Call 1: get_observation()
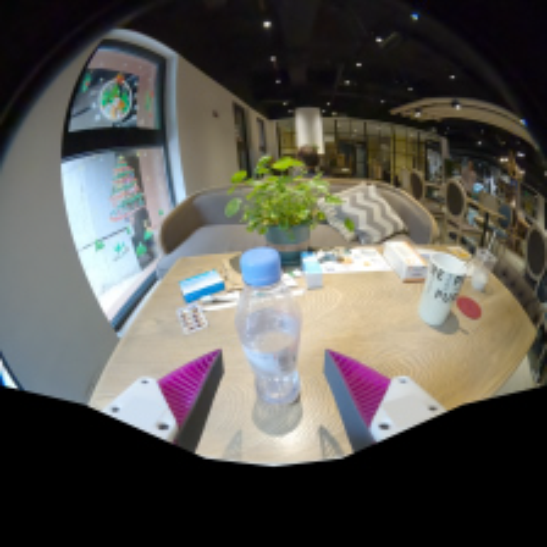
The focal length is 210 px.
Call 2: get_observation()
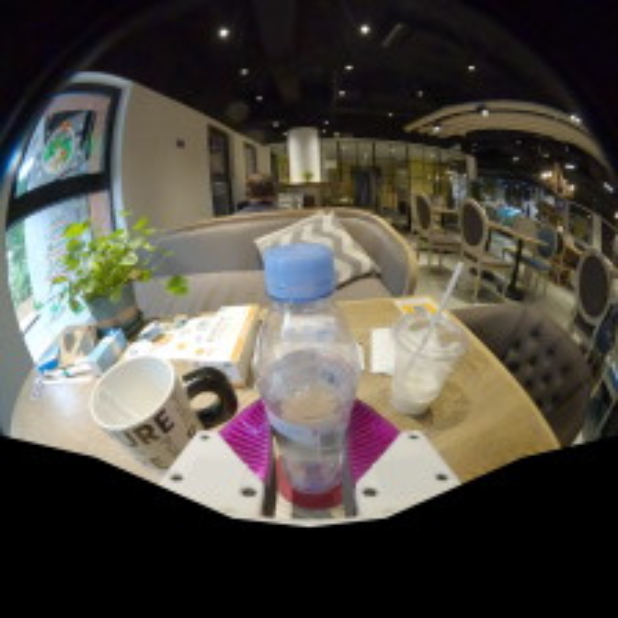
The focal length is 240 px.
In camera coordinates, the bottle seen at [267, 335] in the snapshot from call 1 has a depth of 0.18 m.
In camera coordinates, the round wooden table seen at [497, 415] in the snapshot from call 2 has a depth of 0.22 m.
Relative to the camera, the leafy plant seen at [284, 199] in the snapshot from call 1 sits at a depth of 0.51 m.
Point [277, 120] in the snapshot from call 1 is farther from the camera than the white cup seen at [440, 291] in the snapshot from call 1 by 5.11 m.
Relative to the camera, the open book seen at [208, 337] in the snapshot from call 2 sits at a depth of 0.34 m.
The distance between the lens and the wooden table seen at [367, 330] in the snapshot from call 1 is 0.36 m.
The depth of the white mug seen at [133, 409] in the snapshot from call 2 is 0.17 m.
